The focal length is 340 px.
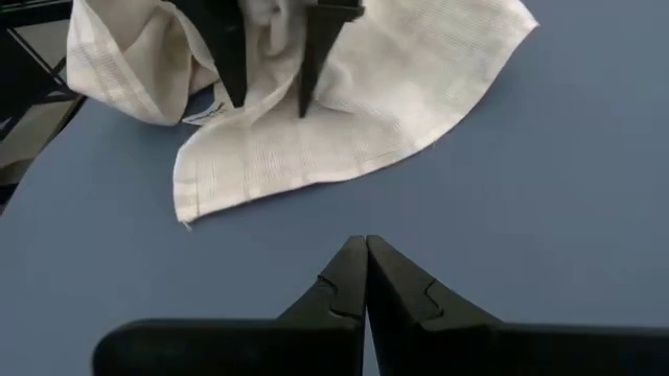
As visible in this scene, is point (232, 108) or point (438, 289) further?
point (232, 108)

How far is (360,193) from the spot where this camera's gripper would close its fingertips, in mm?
97

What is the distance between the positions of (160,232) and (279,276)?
0.286 feet

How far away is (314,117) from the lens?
9.11 inches

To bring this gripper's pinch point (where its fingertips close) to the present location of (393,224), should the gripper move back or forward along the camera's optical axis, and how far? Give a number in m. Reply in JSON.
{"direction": "forward", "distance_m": 0.080}

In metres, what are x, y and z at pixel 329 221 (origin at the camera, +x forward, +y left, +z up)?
(0.196, 0.003, -0.018)

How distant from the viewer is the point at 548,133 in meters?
0.21

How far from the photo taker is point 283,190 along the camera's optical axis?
209mm

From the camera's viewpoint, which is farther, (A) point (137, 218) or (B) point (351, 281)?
(A) point (137, 218)

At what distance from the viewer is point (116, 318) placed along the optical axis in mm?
182

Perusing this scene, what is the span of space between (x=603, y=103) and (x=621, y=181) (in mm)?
62

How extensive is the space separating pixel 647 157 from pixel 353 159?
16.5 cm

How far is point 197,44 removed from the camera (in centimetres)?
23.1

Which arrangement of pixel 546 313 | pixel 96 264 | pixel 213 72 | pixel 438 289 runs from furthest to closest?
pixel 213 72
pixel 96 264
pixel 546 313
pixel 438 289

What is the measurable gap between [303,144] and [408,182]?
7.1cm

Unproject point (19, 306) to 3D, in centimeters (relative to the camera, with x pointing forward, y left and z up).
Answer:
(19.5, 18.4, -6.8)

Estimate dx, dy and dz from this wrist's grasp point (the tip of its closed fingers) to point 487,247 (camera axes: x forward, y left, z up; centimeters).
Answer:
(6.3, -6.7, -1.1)

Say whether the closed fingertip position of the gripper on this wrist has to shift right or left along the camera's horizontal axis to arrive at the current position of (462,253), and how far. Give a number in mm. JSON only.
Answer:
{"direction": "right", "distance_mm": 55}

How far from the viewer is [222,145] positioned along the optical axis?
224mm

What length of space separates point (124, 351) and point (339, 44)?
23.1 cm

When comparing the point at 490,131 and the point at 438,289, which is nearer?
the point at 438,289

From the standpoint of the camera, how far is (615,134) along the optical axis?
0.20 meters

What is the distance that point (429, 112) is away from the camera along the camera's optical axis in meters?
0.22

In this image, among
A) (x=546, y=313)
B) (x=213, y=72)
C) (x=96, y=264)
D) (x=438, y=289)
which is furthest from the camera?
(x=213, y=72)

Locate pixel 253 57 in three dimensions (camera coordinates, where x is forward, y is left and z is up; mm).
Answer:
(220, 53, 86)

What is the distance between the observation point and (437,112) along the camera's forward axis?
0.22 m

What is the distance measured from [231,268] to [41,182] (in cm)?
18.5
